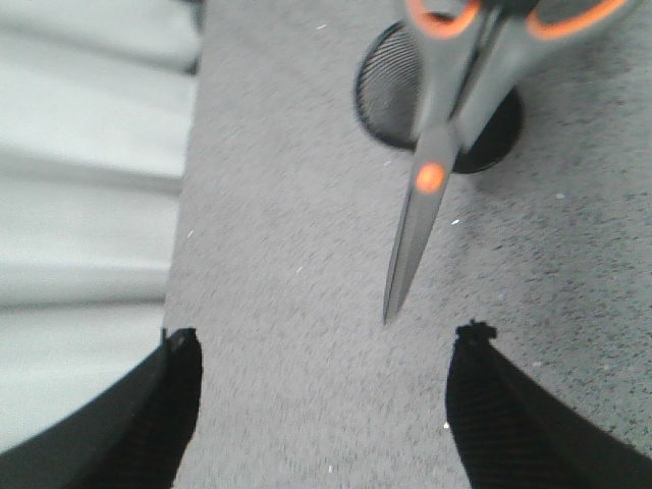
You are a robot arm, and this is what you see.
What distance is the surface at column 583, row 22 from the camera at?
The surface at column 583, row 22 is at a depth of 16.2 centimetres.
What distance is the surface at column 15, row 247 from the camera at?
The surface at column 15, row 247 is at a depth of 45.7 centimetres.
What distance is the surface at column 276, row 350 from the camera at?
The surface at column 276, row 350 is at a depth of 48.0 centimetres.
What distance is the surface at column 143, row 266 from the camera at?
The surface at column 143, row 266 is at a depth of 57.2 centimetres.
What distance is the surface at column 344, row 102 from the camera at?
The surface at column 344, row 102 is at a depth of 47.3 centimetres.
What distance is the surface at column 464, row 365 from the camera at?
The surface at column 464, row 365 is at a depth of 10.3 centimetres.
Give the depth of the surface at column 481, row 450 relative to the camera.
From where the picture was taken, the surface at column 481, row 450 is about 9.5 centimetres away.
Based on this photo, what's the distance between the surface at column 276, row 350 and the surface at column 583, row 22?
The segment joining the surface at column 276, row 350 and the surface at column 583, row 22 has a length of 39.1 centimetres.
